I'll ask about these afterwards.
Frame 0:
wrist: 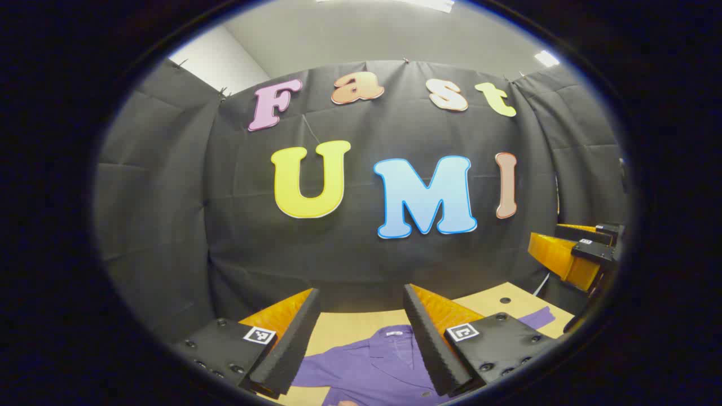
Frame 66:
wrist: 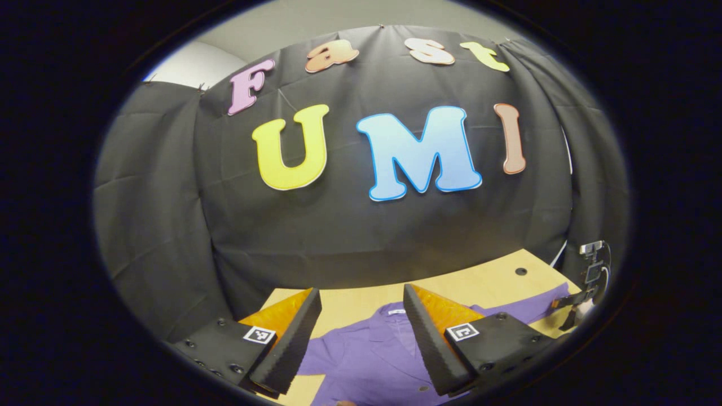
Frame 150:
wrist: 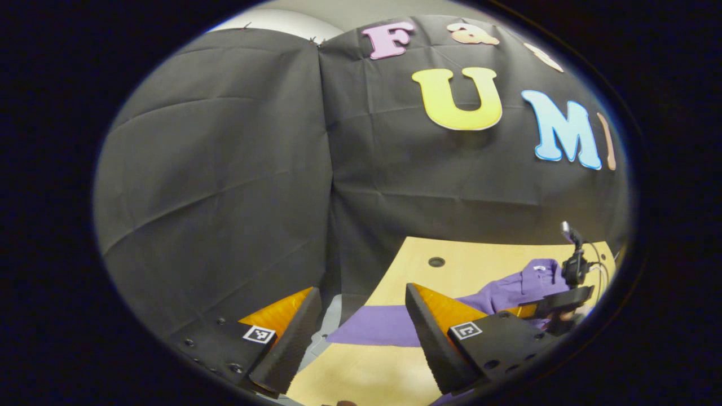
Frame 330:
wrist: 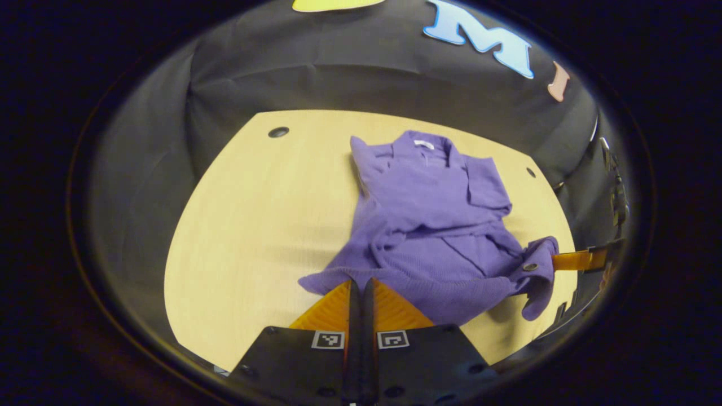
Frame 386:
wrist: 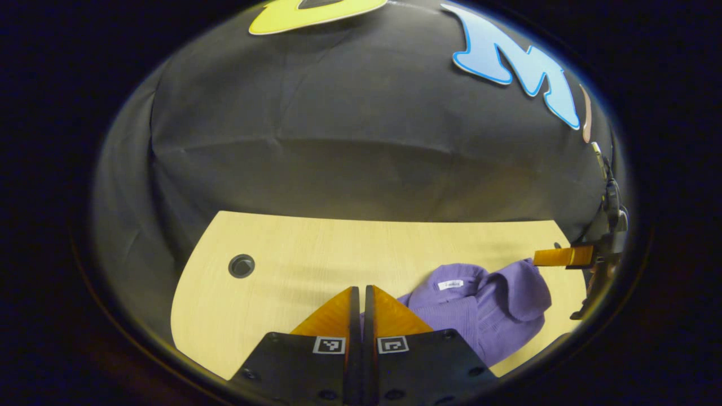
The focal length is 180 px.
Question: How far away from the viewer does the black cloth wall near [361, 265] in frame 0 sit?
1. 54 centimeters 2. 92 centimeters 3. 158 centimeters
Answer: 2

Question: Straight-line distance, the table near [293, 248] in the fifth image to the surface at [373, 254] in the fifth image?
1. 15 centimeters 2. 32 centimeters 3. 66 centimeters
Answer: 1

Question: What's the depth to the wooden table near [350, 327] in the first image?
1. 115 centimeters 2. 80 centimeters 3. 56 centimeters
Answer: 2

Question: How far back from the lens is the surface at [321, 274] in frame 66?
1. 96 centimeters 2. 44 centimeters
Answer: 1

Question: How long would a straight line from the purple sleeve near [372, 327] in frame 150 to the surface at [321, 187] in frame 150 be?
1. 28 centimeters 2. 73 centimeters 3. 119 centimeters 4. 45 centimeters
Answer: 3

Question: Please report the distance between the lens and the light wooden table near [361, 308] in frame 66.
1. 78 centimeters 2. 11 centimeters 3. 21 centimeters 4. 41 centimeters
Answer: 1

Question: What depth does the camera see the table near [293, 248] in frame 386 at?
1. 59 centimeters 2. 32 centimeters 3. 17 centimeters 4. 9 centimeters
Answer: 2

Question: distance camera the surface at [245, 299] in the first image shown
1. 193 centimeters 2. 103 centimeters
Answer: 2

